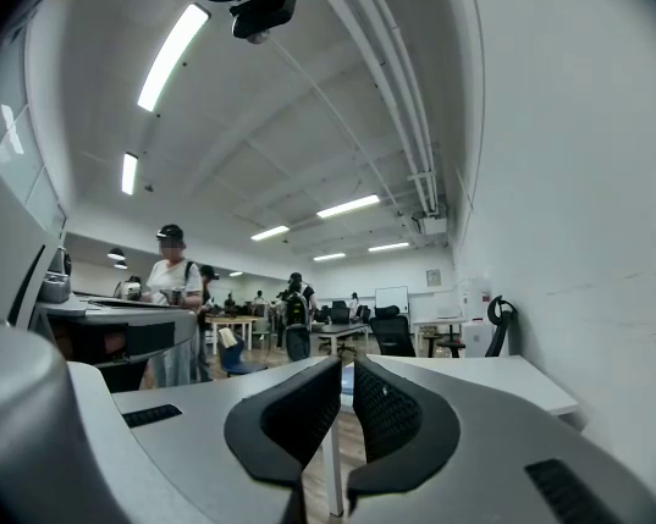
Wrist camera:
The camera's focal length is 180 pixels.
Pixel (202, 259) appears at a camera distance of 4.64 meters.
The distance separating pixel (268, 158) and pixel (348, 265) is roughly 3.73 meters.
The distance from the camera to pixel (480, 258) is 1.69 meters.
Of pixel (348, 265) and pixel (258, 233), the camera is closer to pixel (258, 233).
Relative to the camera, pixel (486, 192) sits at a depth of 1.14 meters.
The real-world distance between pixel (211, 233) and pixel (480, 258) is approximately 6.05 meters.
